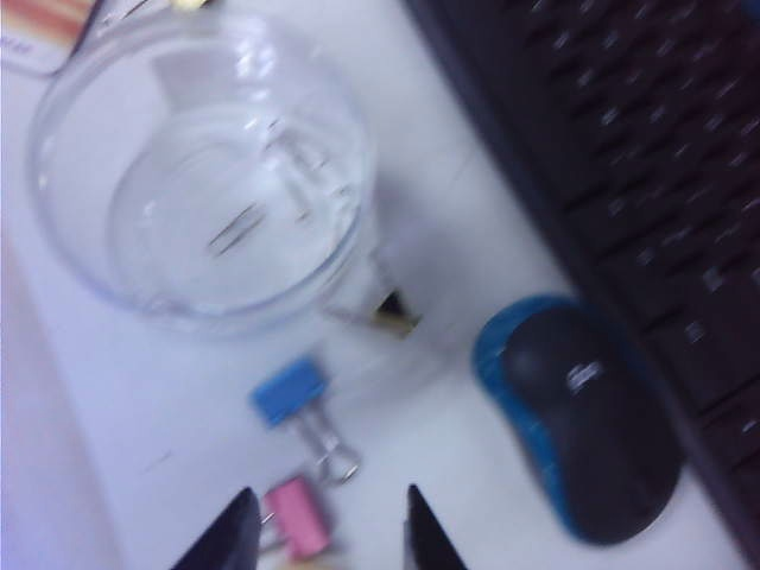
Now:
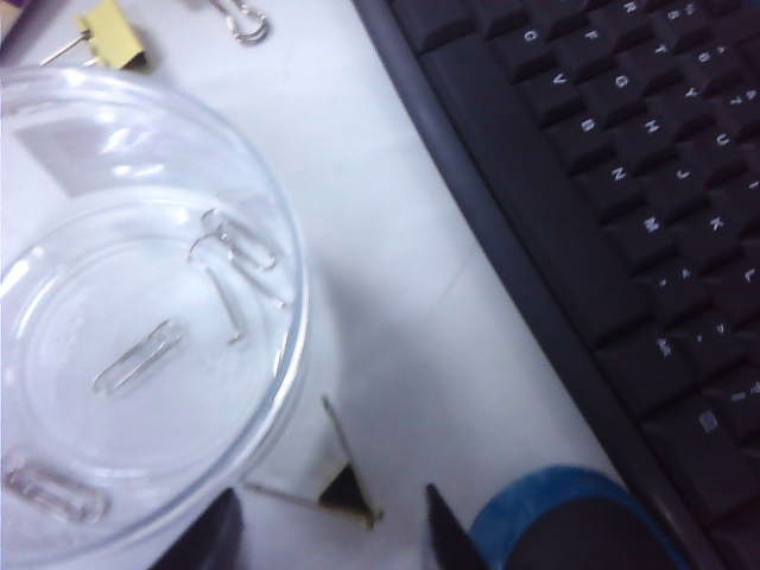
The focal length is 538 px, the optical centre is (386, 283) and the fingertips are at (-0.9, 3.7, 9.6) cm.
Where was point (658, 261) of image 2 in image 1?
[610, 146]
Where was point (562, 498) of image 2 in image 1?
[537, 310]
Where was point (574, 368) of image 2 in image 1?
[550, 227]
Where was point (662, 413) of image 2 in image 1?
[613, 255]
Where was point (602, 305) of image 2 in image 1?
[569, 180]
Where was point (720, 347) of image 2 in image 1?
[656, 205]
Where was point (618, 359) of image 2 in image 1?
[579, 216]
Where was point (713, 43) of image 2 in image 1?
out of view
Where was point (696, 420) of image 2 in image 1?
[637, 257]
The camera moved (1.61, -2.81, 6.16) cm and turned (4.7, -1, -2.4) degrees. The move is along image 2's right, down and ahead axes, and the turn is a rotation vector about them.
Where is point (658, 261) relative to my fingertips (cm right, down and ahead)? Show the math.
Match in image 1: (610, 146)
Lens distortion: small
With the camera's turn undone = (610, 146) rotated by (-4.7, 1, 2.4) degrees = (622, 201)
Shift in y = 201 - 261 = -60 px
Pixels from centre = 201 - 283 = -82 px
Depth = (focal length * move down - pixels from centre * move ahead) / shift = (538 * (-2.81) - (-82) * 6.16) / (-60) = (-1511.78 - (-505.12)) / (-60) = -1006.66 / (-60) = 16.8 cm
Right of the camera = (x - centre x) * depth / focal length = (658 - 386) * 16.8 / 538 = 8.5 cm
Down from the camera = (y - centre y) * depth / focal length = (261 - 283) * 16.8 / 538 = -0.7 cm
From the fingertips = (right, down, depth) - fingertips = (8.5, -0.7, 16.8) - (-0.9, 3.7, 9.6) = (9.4, -4.4, 7.2) cm
Between the fingers? no
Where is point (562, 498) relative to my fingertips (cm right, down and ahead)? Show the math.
Match in image 1: (537, 310)
Lens distortion: small
With the camera's turn undone = (537, 310) rotated by (-4.7, 1, 2.4) degrees = (546, 361)
Shift in y = 361 - 498 = -137 px
Pixels from centre = 361 - 283 = 78 px
Depth = (focal length * move down - pixels from centre * move ahead) / shift = (538 * (-2.81) - 78 * 6.16) / (-137) = (-1511.78 - 480.48) / (-137) = -1992.26 / (-137) = 14.5 cm
Right of the camera = (x - centre x) * depth / focal length = (562 - 386) * 14.5 / 538 = 4.7 cm
Down from the camera = (y - centre y) * depth / focal length = (498 - 283) * 14.5 / 538 = 5.8 cm
From the fingertips = (right, down, depth) - fingertips = (4.7, 5.8, 14.5) - (-0.9, 3.7, 9.6) = (5.6, 2.1, 4.9) cm
Between the fingers? no
